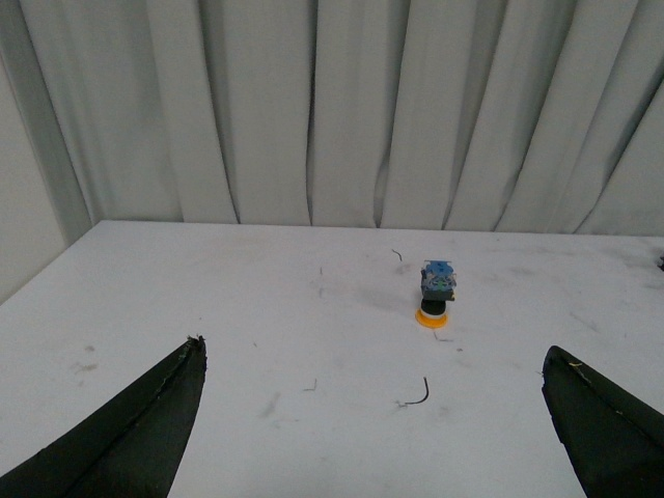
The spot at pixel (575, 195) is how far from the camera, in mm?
around 650 millimeters
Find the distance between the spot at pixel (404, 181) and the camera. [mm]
around 645 millimeters
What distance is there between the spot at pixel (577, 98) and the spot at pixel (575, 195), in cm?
around 16.6 centimeters
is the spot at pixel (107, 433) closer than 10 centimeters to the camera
yes
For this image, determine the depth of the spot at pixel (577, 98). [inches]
around 21.5 inches
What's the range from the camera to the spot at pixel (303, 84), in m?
around 0.561 meters
